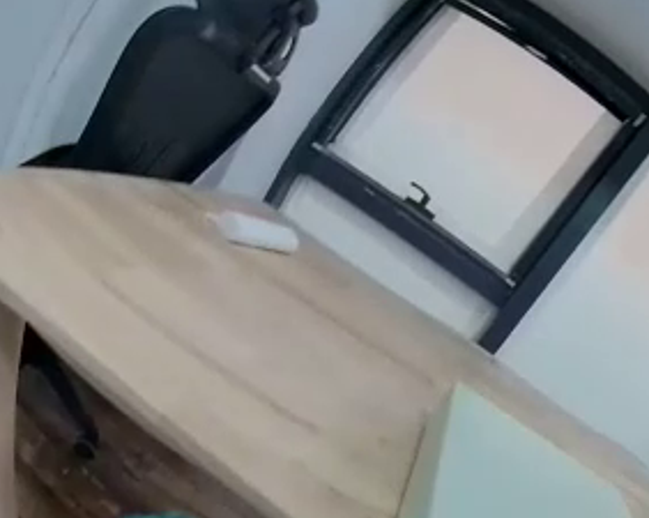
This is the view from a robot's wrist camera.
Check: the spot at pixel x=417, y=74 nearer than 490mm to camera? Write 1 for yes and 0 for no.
0
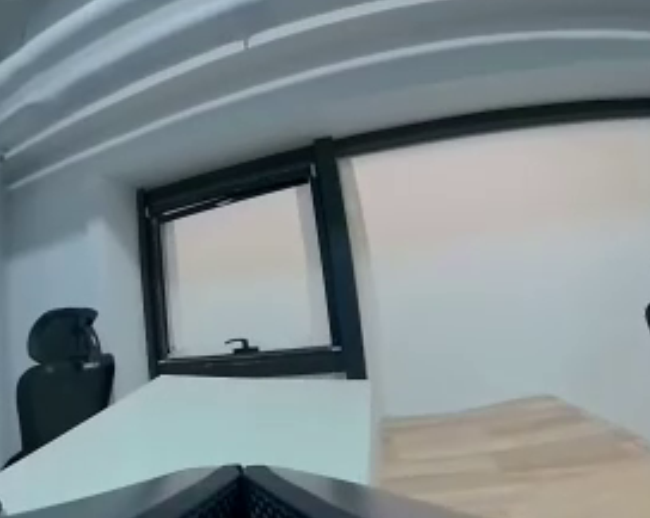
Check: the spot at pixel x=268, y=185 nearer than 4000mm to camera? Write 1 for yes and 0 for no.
1
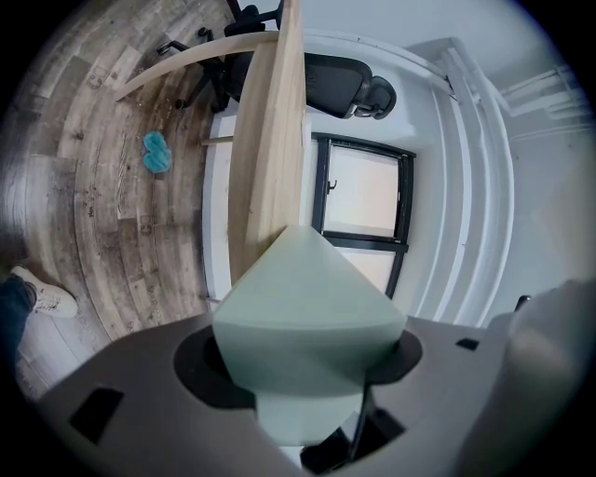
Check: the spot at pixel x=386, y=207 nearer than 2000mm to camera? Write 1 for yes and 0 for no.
1
